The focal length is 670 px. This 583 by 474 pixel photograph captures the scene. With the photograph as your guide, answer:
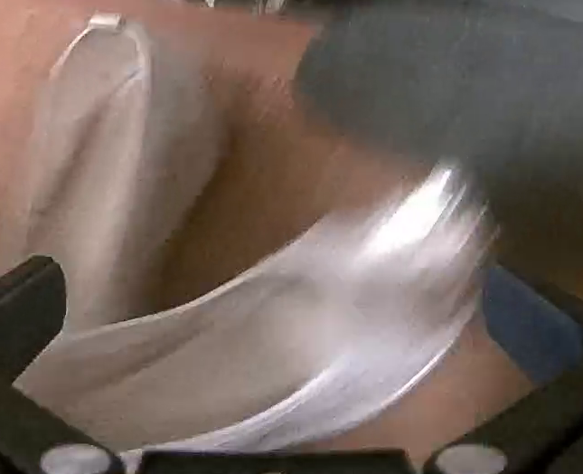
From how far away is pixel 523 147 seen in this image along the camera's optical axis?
30.6 centimetres

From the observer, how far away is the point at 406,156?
13.60 inches

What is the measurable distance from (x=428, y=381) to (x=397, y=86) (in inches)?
6.07

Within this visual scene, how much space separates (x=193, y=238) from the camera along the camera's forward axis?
354mm

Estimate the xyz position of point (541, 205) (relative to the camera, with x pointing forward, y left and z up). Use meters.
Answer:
(0.300, -0.117, 0.012)

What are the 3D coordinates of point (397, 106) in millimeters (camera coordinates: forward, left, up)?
(341, -55, 67)

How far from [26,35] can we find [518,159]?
0.38 meters

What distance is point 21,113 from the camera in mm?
430

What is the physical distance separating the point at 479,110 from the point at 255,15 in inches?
7.28

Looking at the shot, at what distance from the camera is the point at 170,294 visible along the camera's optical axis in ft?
1.11

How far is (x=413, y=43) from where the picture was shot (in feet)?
1.15

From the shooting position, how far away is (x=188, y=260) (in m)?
0.35

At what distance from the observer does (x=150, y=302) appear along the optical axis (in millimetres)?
338

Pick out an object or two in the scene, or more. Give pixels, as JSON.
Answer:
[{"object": "pearl-toed flat", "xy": [273, 365]}, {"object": "embroidered flat", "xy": [108, 167]}]
